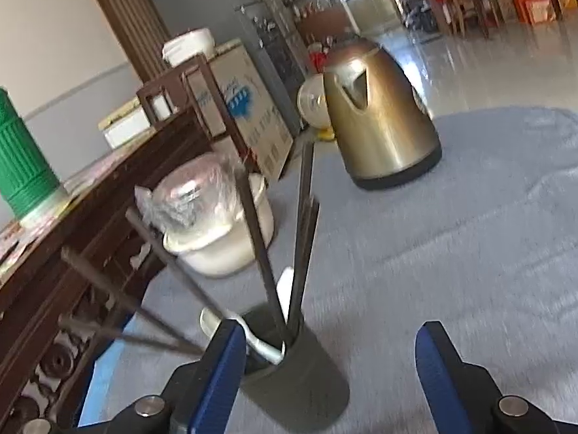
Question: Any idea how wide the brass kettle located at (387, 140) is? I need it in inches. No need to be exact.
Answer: ~5 inches

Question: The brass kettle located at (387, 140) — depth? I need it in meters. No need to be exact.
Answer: ~0.56 meters

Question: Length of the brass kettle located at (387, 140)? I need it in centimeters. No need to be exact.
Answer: ~22 centimeters

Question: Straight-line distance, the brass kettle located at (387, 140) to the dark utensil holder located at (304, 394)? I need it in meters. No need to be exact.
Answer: ~0.38 meters

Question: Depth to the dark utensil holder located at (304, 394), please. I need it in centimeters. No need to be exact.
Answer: ~29 centimeters

